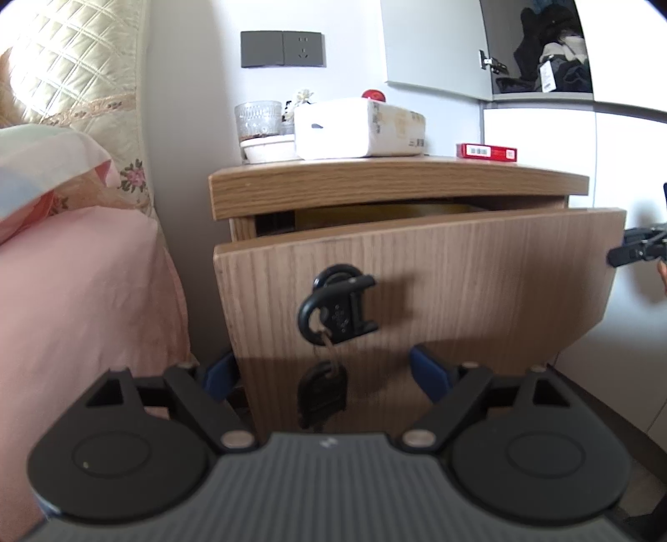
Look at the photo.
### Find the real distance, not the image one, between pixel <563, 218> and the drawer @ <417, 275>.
5.1 in

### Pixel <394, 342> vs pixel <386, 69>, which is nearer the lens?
Pixel <394, 342>

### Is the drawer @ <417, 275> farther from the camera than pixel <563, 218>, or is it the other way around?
Pixel <563, 218>

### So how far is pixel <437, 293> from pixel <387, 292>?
1.1 in

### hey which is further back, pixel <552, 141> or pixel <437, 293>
Pixel <552, 141>

